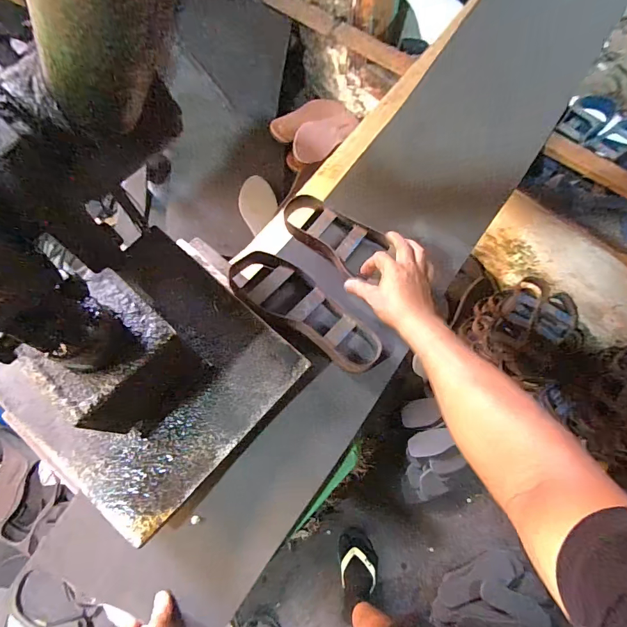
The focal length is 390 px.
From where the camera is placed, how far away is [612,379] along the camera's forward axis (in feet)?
3.072

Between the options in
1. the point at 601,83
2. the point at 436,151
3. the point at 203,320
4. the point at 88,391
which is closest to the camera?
the point at 88,391

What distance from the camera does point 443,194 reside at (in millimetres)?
731

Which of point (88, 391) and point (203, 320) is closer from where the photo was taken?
point (88, 391)

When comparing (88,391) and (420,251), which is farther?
(420,251)

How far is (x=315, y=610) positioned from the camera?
1061 mm

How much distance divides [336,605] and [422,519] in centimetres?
36.4

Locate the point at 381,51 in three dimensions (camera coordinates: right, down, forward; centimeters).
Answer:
(15.2, -57.1, 95.5)

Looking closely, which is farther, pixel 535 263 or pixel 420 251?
pixel 535 263

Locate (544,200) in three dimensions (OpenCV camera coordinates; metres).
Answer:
(0.509, -0.240, 0.898)

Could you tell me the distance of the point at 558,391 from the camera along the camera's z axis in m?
1.026

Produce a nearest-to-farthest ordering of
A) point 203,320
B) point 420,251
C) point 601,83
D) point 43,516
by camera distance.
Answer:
point 203,320 → point 420,251 → point 43,516 → point 601,83

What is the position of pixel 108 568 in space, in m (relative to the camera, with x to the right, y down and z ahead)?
(-0.606, 0.756, 1.067)

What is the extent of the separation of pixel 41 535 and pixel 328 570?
83.8cm

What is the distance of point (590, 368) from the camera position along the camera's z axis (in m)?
0.974

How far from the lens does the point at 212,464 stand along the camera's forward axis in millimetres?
458

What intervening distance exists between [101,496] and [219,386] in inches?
7.37

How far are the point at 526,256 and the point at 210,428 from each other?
93.3 cm

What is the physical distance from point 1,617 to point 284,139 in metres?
1.499

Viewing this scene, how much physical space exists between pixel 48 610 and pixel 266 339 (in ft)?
3.752

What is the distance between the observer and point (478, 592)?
993 millimetres

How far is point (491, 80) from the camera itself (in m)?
0.749

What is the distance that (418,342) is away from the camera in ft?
1.569
